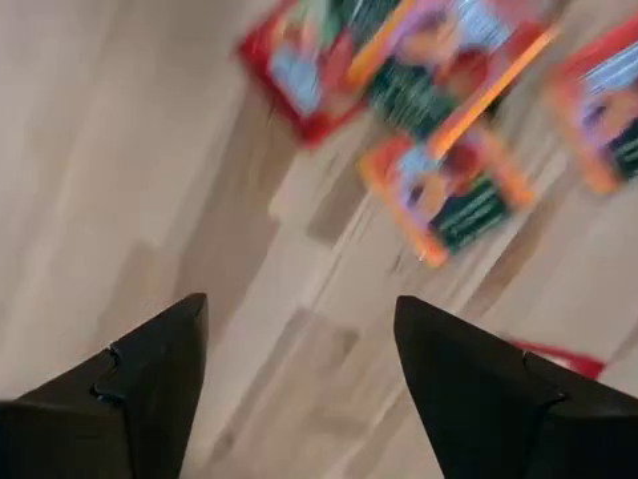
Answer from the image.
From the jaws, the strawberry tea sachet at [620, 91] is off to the right as seen in the photo.
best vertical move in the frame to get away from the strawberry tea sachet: down
